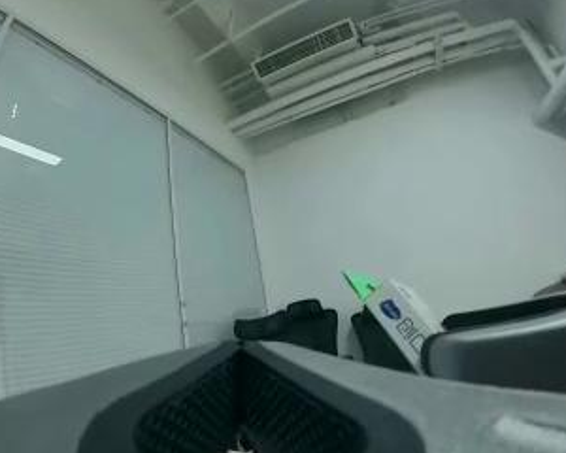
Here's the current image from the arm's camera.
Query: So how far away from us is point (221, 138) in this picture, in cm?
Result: ~216.1 centimeters.
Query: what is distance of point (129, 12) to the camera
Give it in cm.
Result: ~138.2 centimeters.
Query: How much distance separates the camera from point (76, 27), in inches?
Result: ~38.3 inches.
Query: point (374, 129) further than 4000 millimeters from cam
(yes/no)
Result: No.
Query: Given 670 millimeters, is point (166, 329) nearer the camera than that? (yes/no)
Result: No.
